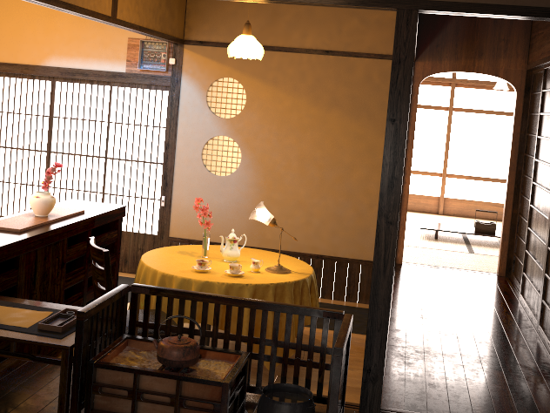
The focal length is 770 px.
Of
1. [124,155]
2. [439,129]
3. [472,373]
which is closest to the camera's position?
[472,373]

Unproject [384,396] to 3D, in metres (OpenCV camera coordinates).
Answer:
(0.58, 1.00, 4.19)

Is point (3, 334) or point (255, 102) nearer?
point (3, 334)

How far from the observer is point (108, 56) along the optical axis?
7997 millimetres

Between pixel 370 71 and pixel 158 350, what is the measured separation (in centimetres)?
470

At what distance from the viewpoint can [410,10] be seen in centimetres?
366

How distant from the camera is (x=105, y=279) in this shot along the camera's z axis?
473 cm

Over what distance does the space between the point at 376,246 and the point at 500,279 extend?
13.1 ft

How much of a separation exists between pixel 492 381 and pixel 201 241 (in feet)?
13.4

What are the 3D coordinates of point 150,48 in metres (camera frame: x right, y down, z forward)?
(-1.28, -1.64, 7.89)

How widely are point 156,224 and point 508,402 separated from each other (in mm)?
6386

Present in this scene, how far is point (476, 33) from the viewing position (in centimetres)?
733

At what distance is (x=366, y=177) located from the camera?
7.68 metres

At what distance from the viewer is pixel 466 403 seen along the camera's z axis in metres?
4.18

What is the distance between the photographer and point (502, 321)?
5892mm

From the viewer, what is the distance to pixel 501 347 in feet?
17.2

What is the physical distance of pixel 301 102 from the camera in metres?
7.70

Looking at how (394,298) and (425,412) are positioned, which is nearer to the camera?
(425,412)

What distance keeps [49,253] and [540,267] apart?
140 inches

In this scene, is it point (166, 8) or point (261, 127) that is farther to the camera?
point (261, 127)

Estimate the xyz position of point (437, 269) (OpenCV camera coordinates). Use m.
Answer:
(1.59, 0.61, 7.62)

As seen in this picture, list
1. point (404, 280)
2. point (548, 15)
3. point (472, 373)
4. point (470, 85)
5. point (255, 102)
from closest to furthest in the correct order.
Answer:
point (548, 15)
point (472, 373)
point (404, 280)
point (255, 102)
point (470, 85)

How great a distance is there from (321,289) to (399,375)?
133 inches
